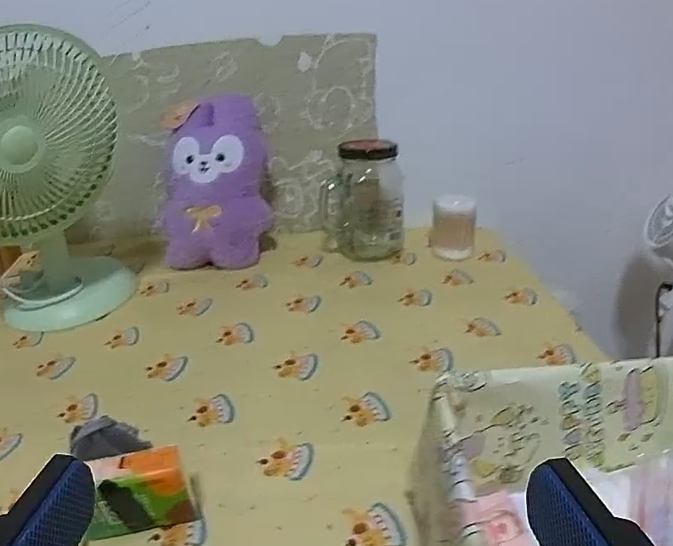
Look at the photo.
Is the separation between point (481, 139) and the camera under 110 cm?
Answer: Yes.
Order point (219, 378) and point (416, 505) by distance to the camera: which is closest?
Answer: Point (416, 505).
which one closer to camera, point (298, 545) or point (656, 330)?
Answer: Point (298, 545).
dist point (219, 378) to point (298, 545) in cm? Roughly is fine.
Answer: Roughly 19 cm.
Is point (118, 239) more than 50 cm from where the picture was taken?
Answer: Yes.
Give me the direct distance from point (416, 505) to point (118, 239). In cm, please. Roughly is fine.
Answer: Roughly 60 cm.
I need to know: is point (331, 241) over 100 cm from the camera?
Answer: No.
